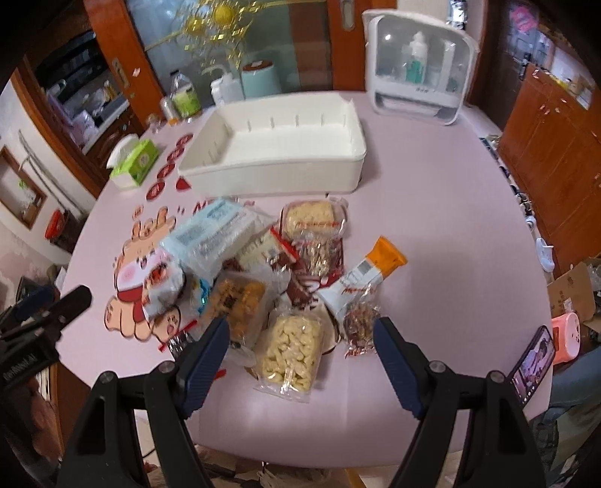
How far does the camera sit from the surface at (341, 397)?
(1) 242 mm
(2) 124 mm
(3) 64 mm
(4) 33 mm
(1) 242 mm
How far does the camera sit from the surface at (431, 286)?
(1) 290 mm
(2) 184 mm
(1) 290 mm
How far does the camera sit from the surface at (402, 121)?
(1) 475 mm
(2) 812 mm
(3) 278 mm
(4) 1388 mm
(1) 475 mm
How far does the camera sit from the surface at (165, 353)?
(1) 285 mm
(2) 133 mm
(1) 285 mm
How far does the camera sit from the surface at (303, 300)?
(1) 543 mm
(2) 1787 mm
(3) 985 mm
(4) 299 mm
(4) 299 mm
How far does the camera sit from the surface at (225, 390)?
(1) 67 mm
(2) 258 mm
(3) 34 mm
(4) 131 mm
(2) 258 mm
